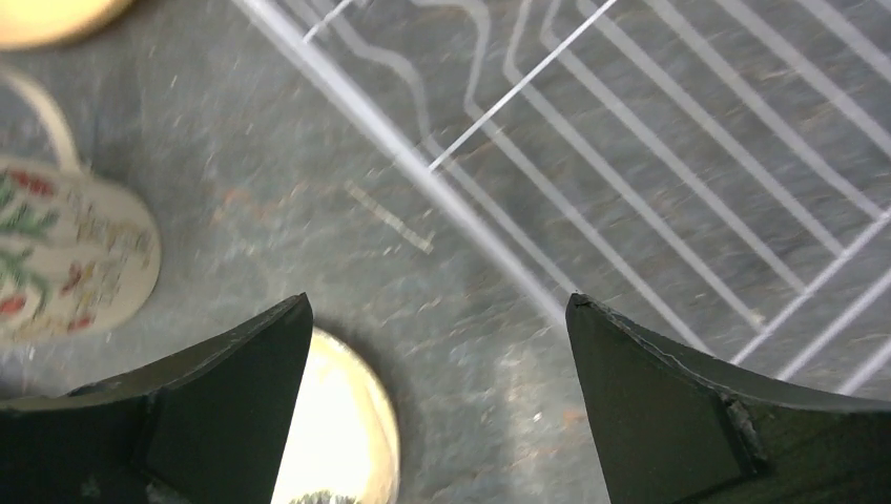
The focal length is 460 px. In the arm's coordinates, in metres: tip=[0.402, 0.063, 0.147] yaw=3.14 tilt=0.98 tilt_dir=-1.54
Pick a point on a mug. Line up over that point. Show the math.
Mug: at (79, 230)
Going straight down, the gripper lands at: (453, 298)
Error right in the picture ≈ -0.192 m
Error up in the picture ≈ 0.038 m
Picture right, in the arm's axes = (cos(yaw), sin(yaw)) = (cos(3.14), sin(3.14)) = (-1.000, 0.002)
Picture up, in the arm's axes = (-sin(yaw), cos(yaw)) = (-0.002, -1.000)
Move = error right × picture right + error up × picture up = -0.192 × (-1.000, 0.002) + 0.038 × (-0.002, -1.000) = (0.192, -0.038) m
New position = tip + move = (0.402, 0.063) + (0.192, -0.038) = (0.594, 0.025) m
Distance to move = √(0.192² + (-0.038)²) = 0.196 m
Lined up before moving (within 0.02 m)? 0.196 ≥ 0.02, so no
